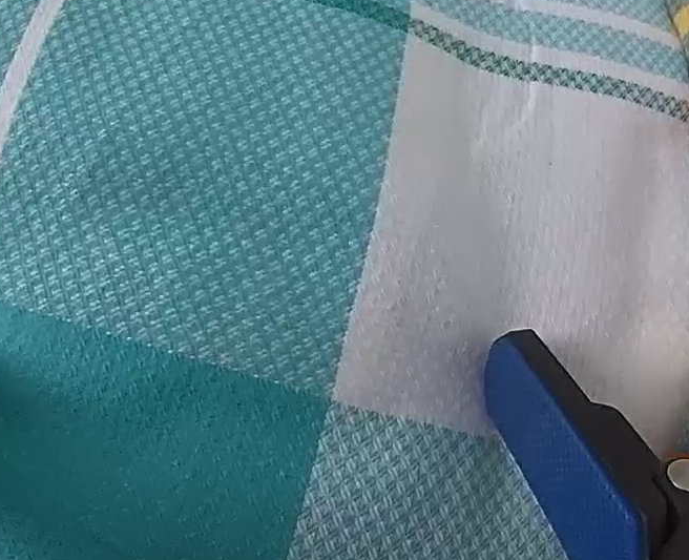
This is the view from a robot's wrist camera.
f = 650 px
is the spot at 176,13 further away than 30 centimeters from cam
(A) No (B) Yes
A
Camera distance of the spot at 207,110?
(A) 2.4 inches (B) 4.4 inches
B
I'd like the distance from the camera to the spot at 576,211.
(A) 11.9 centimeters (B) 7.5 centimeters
A
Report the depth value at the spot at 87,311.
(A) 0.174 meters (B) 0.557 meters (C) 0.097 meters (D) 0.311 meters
C
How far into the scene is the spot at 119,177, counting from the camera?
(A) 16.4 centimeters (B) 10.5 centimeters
B
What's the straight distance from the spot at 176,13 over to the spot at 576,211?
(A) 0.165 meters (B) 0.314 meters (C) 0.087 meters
C
